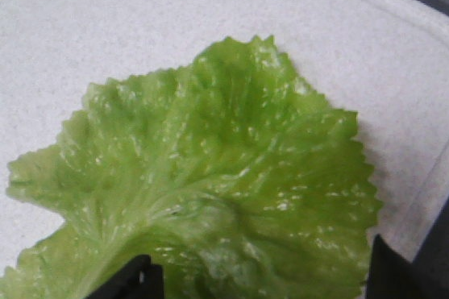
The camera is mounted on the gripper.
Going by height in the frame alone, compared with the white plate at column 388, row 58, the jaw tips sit lower.
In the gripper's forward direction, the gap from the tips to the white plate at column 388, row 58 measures 7.0 centimetres.
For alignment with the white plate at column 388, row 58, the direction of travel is right.
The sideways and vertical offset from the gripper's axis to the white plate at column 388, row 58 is 5.0 centimetres right and 5.7 centimetres up.
